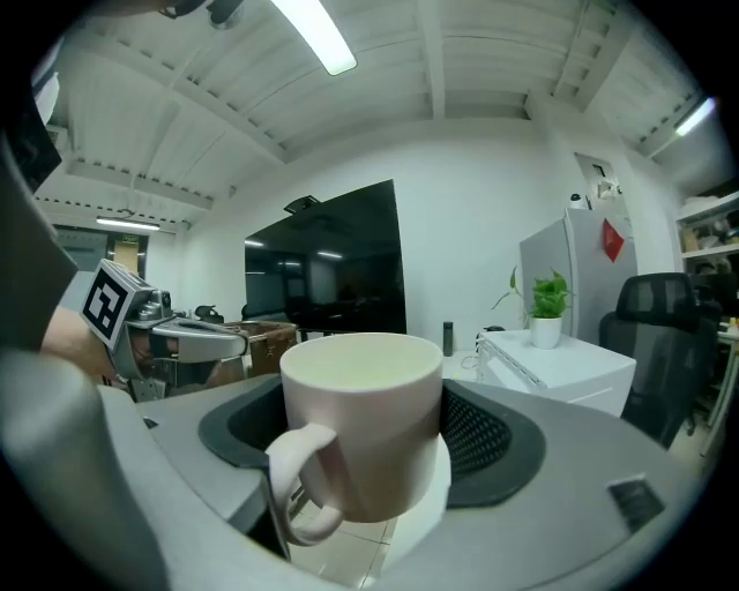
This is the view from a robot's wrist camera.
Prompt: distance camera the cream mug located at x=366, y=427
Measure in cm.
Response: 5

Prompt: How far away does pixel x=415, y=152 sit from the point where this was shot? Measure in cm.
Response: 117

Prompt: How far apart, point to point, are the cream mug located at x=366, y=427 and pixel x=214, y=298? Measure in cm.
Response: 302

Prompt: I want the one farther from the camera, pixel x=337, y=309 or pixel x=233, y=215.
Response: pixel x=233, y=215

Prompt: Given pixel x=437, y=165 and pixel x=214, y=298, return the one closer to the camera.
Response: pixel x=437, y=165

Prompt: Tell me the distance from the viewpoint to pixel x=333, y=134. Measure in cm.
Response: 141

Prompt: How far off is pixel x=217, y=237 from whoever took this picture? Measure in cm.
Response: 208

